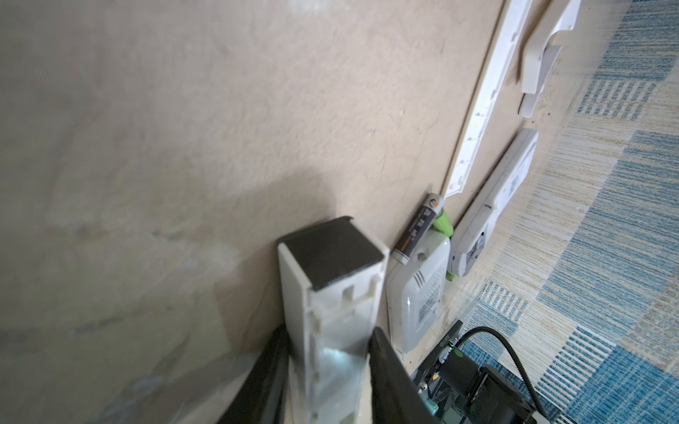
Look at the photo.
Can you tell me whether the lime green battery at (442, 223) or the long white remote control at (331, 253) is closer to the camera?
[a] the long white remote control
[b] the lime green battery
[a]
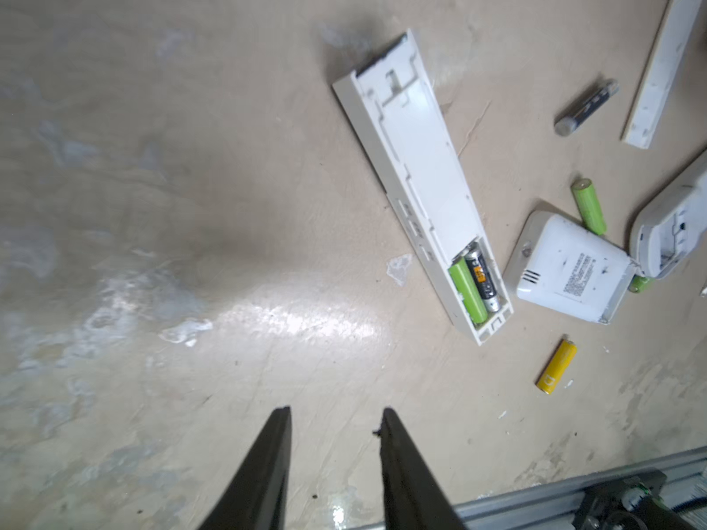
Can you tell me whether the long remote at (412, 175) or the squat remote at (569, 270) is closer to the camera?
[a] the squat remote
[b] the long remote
[b]
